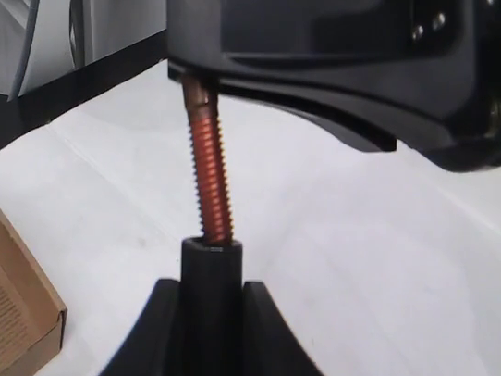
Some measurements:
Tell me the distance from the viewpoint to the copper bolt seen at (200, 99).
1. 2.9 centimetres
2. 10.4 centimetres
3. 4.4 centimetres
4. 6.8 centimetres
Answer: 2. 10.4 centimetres
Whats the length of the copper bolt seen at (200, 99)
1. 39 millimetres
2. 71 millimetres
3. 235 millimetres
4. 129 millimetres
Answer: 1. 39 millimetres
